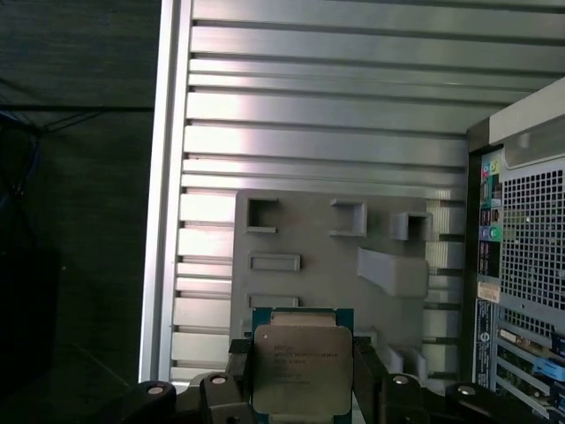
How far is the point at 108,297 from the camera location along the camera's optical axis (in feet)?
4.07

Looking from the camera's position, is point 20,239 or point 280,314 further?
point 20,239

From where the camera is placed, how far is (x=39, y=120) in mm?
1186

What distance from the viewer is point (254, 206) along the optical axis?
0.39 m

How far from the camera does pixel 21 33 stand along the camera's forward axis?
129.6 centimetres

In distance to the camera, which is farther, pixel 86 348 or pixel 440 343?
pixel 86 348

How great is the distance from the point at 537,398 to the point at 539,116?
24.5 cm

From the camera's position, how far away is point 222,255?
0.40m

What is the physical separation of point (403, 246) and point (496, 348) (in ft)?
0.48

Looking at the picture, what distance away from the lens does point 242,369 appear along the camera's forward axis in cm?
12.4

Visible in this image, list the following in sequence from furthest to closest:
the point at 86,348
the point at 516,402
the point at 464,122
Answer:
the point at 86,348, the point at 464,122, the point at 516,402

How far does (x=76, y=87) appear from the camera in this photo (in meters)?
1.29

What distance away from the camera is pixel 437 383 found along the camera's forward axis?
397mm

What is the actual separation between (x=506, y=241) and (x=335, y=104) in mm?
232

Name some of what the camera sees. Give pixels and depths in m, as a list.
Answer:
- cpu [302,361]: 0.149 m
- grey tray [309,257]: 0.396 m

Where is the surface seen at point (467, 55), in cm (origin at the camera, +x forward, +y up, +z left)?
(41.3, 19.1, -22.2)

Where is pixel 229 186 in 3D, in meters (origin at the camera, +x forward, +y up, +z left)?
(0.408, 0.033, 0.059)

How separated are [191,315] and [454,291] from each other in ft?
1.00
